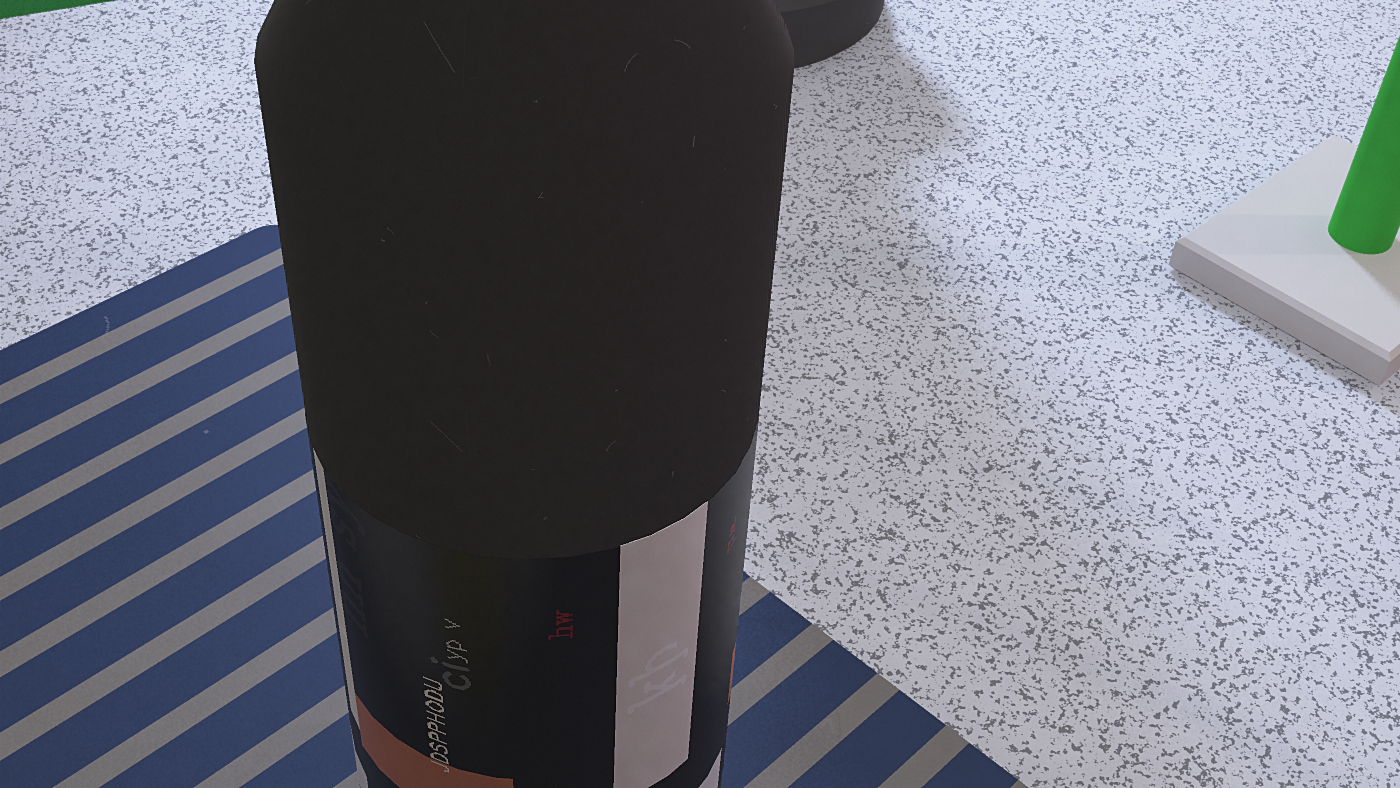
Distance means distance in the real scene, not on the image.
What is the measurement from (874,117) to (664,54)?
0.455 metres

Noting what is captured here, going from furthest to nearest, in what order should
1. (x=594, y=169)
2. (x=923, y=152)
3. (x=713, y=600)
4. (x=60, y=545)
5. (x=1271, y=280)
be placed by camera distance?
(x=923, y=152) > (x=1271, y=280) > (x=60, y=545) > (x=713, y=600) > (x=594, y=169)

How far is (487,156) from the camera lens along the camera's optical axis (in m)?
0.244

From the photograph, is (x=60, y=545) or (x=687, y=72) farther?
(x=60, y=545)

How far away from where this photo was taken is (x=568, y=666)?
319 mm

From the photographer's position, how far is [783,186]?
653 millimetres

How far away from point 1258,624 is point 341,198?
1.127ft

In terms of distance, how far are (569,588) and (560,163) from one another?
0.298ft

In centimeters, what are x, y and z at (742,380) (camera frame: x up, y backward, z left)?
(0.2, -30.0, -0.8)

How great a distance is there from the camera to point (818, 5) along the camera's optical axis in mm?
695

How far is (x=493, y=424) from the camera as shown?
0.276 meters

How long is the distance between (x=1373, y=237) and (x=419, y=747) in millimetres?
420

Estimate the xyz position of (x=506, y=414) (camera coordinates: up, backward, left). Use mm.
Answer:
(-3, -274, 31)

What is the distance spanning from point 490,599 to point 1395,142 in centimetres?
41.2

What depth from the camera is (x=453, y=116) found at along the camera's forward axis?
24.3 cm

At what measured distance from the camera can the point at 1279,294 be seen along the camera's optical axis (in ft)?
1.953

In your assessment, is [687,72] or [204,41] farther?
[204,41]

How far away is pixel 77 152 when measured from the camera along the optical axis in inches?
25.41

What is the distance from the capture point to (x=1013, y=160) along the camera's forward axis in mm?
674

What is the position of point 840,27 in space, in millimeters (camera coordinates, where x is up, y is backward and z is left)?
(154, -711, -59)

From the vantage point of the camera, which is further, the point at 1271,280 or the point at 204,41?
the point at 204,41

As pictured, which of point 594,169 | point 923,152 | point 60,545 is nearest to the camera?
point 594,169

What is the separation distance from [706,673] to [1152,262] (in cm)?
34.2
